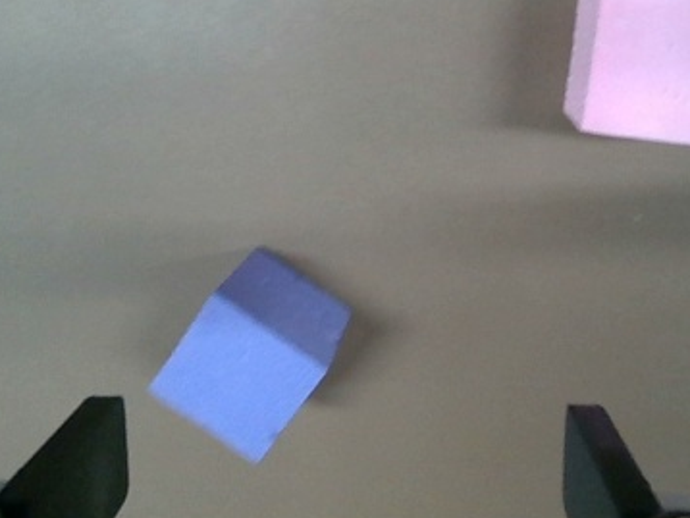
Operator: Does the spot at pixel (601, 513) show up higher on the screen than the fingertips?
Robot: no
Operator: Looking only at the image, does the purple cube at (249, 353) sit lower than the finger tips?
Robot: no
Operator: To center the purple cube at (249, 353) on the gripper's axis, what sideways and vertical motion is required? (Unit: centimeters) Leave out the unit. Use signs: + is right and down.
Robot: [-5.2, 3.4]
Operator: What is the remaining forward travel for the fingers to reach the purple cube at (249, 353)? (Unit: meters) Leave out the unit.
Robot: 0.153
